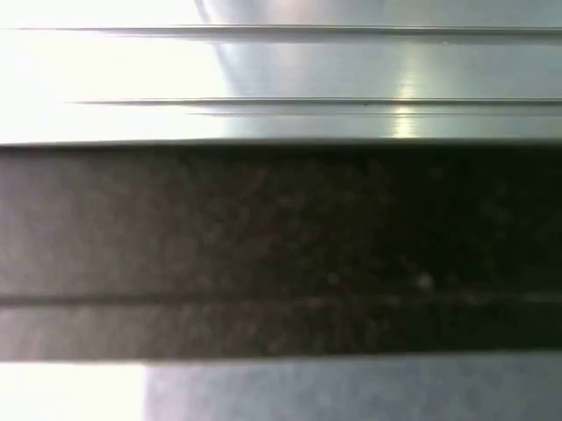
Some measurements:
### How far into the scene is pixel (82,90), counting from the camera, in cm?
That's 18.8 cm.

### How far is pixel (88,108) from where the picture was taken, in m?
Estimated at 0.189 m.

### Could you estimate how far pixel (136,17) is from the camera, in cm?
About 18.6 cm.

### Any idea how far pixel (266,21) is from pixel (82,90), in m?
About 0.107 m, straight-line.

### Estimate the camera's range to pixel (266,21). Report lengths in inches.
About 7.3 in from the camera.

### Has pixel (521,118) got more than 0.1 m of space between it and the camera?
yes

